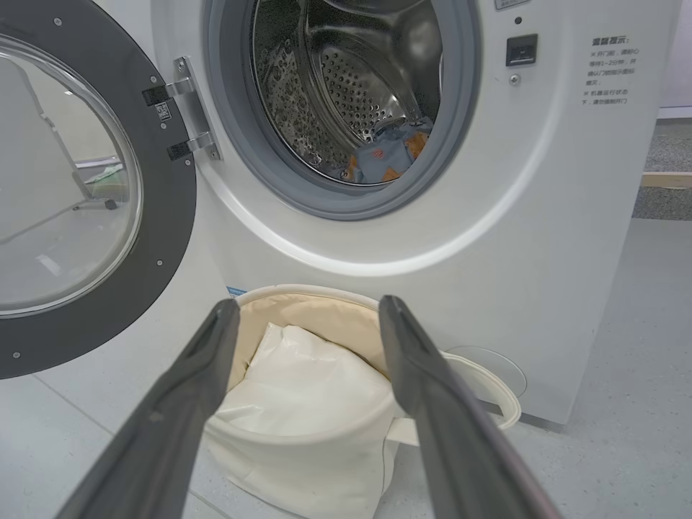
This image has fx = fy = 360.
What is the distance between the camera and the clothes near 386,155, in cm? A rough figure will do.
58 centimetres
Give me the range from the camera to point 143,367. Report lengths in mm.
766 millimetres
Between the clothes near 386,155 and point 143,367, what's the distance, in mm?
696 millimetres
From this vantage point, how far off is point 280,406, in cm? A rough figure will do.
50 centimetres
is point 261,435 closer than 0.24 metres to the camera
no
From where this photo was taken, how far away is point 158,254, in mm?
490 millimetres
